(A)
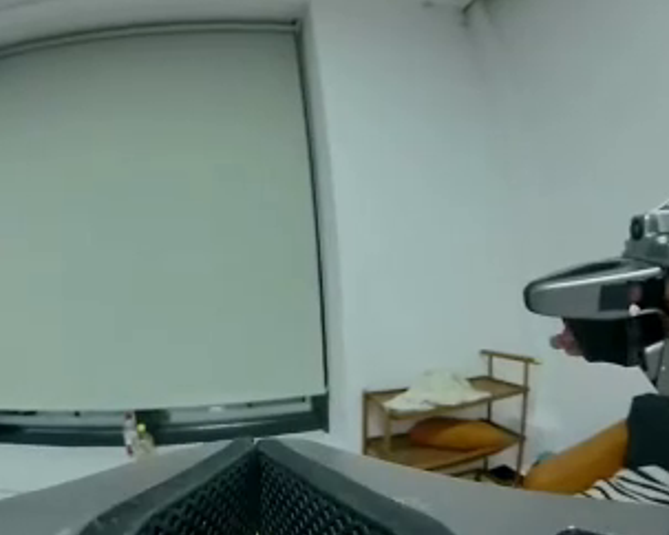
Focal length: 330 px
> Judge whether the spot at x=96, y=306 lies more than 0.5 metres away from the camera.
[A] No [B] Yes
[B]
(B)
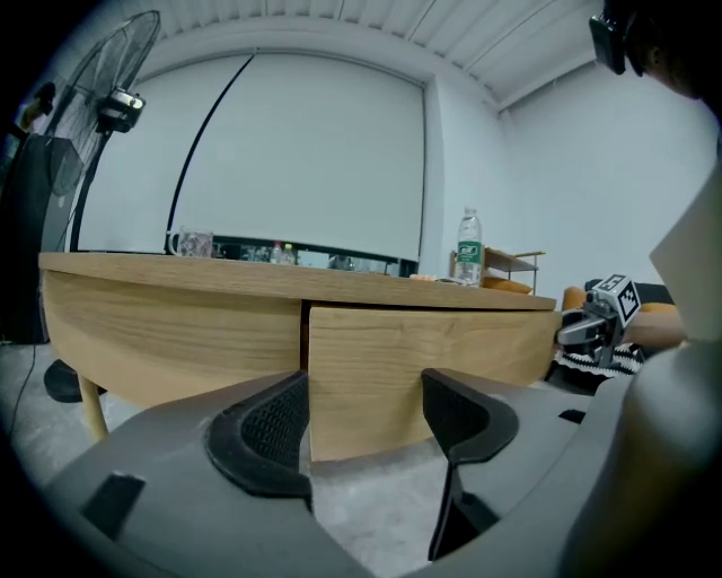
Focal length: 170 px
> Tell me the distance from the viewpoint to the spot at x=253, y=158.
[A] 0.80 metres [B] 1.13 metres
[A]
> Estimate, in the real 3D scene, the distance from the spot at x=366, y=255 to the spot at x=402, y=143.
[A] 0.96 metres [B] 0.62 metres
[A]
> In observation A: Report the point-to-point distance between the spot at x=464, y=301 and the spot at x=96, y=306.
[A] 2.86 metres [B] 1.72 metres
[B]
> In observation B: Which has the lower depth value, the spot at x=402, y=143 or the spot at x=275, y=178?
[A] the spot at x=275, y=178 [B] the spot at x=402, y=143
[A]
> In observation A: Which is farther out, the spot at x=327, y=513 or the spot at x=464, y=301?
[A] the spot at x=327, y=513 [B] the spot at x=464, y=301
[B]
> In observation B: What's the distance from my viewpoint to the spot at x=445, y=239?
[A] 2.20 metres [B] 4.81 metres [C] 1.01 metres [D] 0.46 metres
[C]
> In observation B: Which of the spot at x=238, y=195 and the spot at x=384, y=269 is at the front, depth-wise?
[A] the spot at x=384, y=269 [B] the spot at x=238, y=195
[B]
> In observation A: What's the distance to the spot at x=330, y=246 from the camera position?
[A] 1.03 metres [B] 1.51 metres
[B]
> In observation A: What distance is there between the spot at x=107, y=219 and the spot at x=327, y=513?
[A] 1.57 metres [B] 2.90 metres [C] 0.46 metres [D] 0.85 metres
[A]
